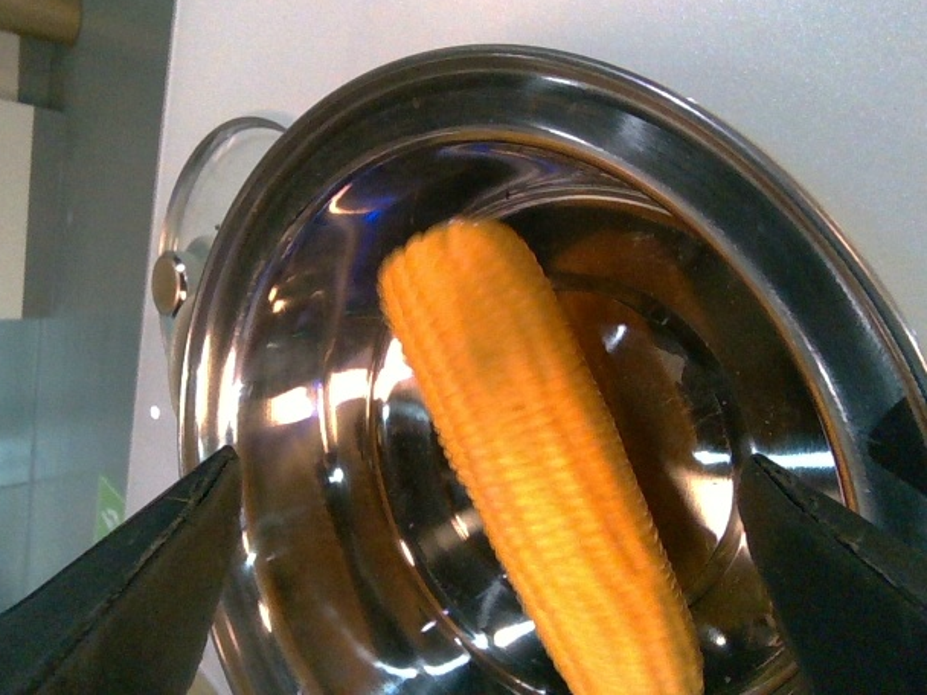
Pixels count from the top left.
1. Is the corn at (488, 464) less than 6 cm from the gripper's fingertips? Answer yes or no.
no
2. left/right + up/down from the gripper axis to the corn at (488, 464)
right by 0.7 cm; down by 5.6 cm
